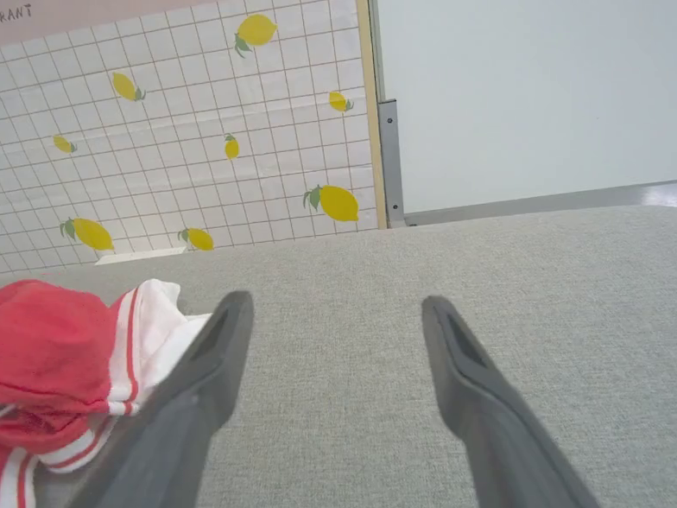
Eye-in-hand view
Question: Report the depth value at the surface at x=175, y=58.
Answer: about 80.6 cm

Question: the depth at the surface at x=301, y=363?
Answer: about 27.1 cm

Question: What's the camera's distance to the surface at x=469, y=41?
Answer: about 95.4 cm

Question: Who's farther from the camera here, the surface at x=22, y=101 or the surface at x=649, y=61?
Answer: the surface at x=649, y=61

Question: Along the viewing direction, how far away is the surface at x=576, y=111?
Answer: about 102.8 cm

